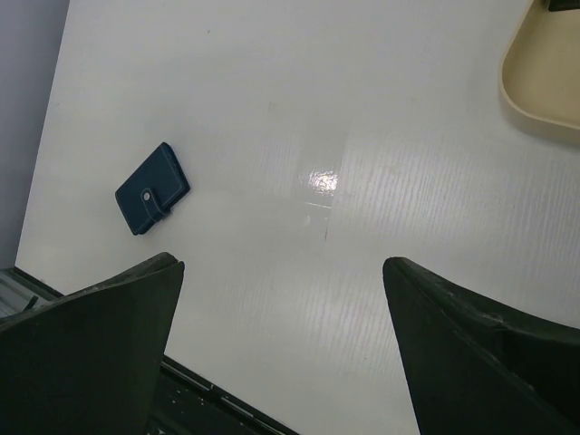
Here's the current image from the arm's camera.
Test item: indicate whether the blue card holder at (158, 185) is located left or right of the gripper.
Left, judging by the image.
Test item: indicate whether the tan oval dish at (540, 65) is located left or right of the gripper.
Right, judging by the image.
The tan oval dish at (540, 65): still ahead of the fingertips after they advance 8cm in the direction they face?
Yes
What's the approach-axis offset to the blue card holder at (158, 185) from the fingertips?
Looks like 228mm.
